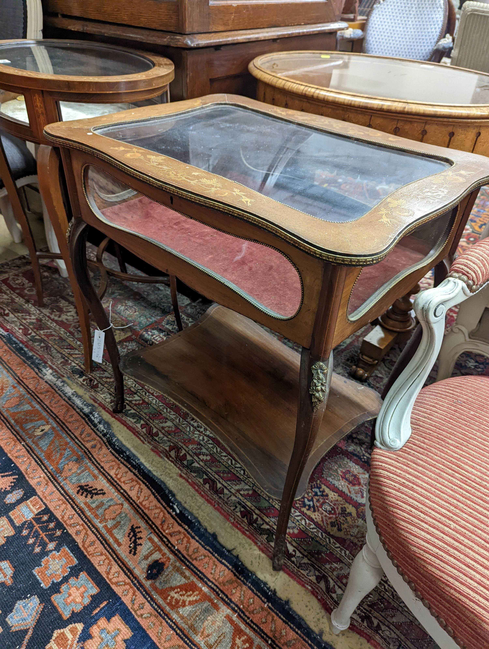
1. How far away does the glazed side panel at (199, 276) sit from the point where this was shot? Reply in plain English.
The distance between the lens and the glazed side panel at (199, 276) is 99.3 cm.
